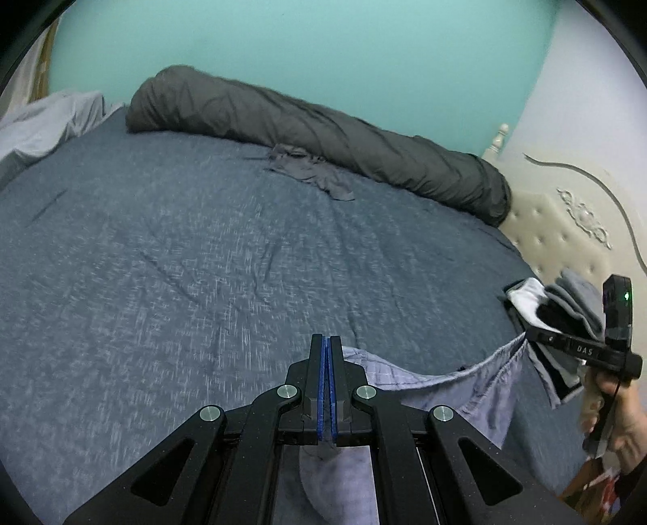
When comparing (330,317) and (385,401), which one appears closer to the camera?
(385,401)

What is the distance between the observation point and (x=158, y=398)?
0.193m

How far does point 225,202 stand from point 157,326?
0.304 m

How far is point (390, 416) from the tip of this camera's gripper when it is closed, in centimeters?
6.9

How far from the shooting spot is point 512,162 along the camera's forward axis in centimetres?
96.0

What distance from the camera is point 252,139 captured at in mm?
714

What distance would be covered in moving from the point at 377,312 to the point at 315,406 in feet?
1.125

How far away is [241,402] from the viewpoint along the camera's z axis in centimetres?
23.3

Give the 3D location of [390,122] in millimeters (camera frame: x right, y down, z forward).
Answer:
(311, -730, 1002)

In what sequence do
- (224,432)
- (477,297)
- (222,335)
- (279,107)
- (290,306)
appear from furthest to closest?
(279,107)
(477,297)
(290,306)
(222,335)
(224,432)

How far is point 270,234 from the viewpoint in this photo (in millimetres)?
442

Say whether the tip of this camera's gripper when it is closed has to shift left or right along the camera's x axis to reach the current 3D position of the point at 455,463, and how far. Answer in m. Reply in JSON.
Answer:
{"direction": "right", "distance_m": 0.033}

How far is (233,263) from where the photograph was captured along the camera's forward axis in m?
0.362

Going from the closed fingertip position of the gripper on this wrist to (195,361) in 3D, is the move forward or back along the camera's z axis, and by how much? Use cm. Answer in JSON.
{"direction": "forward", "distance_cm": 10.9}

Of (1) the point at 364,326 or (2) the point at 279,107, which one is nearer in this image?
(1) the point at 364,326

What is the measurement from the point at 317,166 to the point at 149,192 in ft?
1.718

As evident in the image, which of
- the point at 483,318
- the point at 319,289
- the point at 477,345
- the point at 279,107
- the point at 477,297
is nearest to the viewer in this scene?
the point at 319,289

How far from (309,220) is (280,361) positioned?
0.331 m

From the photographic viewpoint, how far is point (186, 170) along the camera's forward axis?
50.5cm

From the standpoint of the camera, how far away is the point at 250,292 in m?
0.334

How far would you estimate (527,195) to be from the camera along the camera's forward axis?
87.0 centimetres

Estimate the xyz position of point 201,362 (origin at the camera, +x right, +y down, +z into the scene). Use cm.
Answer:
(-13.6, 9.5, 24.3)

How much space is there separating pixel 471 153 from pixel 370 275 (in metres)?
1.204

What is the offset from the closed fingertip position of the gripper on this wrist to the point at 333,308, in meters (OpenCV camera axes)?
(0.013, 0.013, 0.243)

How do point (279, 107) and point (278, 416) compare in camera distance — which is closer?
point (278, 416)

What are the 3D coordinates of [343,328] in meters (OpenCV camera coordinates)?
(0.026, 0.074, 0.353)

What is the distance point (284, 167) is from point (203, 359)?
23.54 inches
